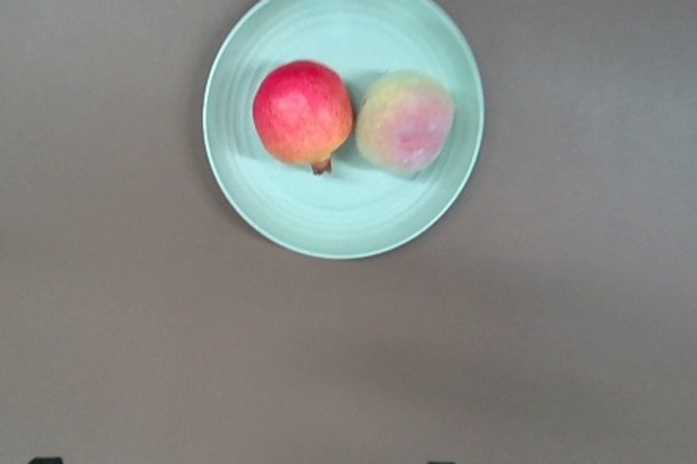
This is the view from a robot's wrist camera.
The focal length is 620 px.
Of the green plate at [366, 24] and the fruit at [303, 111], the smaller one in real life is the fruit.
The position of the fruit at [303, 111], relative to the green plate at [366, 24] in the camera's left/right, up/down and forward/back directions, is 5.2 centimeters left, 8.3 centimeters down and 5.6 centimeters back.
